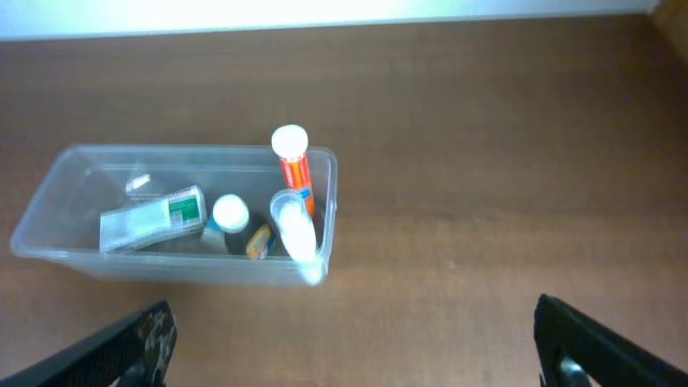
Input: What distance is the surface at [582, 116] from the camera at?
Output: 52.0 cm
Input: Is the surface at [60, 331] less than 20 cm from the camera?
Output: no
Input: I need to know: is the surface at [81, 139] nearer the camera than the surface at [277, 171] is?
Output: no
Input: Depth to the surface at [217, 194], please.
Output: 46.0 cm
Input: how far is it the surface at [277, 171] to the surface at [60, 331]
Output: 30.6 cm
